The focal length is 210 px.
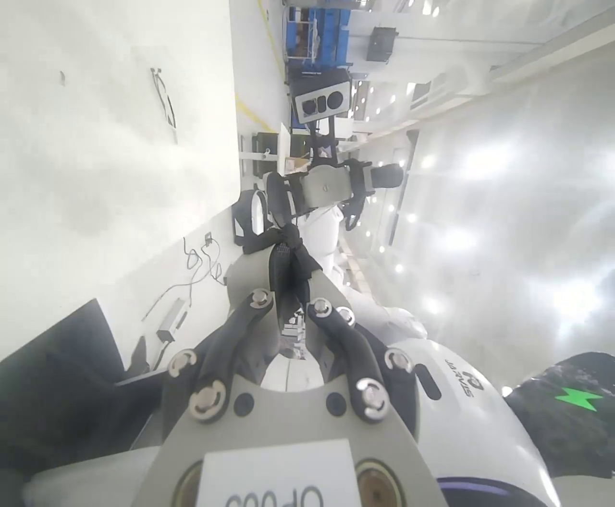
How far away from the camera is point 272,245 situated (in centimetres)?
12.9

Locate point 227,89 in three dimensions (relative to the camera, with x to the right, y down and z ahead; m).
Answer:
(-0.183, -0.438, 0.577)

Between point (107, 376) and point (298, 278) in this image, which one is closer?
point (298, 278)

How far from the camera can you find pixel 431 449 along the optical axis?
0.321m

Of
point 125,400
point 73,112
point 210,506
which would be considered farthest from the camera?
point 125,400

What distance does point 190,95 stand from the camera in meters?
0.409

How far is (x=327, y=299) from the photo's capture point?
10.2 centimetres

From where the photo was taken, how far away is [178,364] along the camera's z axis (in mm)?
70

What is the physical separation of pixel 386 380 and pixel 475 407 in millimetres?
442

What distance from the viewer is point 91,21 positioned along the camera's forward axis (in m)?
0.220

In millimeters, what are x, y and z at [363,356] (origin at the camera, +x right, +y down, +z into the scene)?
(22, 34, 70)

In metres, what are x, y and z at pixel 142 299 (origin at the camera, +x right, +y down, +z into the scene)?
(-0.842, 0.262, 1.182)

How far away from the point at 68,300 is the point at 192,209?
26.6cm

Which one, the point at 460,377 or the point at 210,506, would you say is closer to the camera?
the point at 210,506

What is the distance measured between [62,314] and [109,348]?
0.512m

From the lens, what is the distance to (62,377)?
0.453 metres

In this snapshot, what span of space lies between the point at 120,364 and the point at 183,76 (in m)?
0.760

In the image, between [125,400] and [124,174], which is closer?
[124,174]

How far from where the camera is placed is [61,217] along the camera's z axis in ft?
0.676

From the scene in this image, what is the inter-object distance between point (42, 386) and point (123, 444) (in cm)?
25.2

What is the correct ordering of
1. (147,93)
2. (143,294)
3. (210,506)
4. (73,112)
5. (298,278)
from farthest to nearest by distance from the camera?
1. (143,294)
2. (147,93)
3. (73,112)
4. (298,278)
5. (210,506)

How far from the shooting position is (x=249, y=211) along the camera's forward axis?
2.362m

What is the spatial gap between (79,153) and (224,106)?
1.464ft
